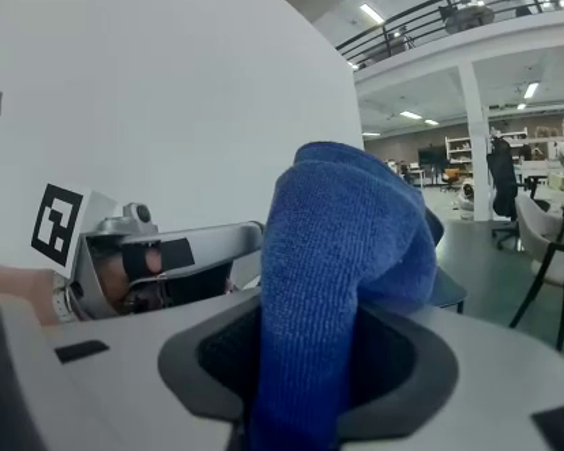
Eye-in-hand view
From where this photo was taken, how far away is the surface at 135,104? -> 62.3 centimeters
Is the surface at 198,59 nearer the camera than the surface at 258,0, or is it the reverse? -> the surface at 198,59
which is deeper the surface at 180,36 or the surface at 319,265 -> the surface at 180,36
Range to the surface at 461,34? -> 138.2 centimeters
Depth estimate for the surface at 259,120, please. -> 98.8 centimeters
